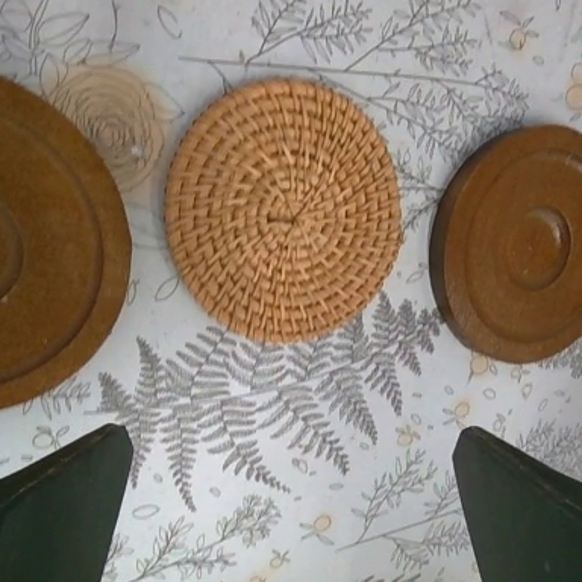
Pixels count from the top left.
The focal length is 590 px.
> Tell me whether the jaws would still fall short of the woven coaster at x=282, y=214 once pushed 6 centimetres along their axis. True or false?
True
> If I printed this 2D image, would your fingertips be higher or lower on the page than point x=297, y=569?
Higher
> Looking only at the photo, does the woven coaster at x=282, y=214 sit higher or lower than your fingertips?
Higher
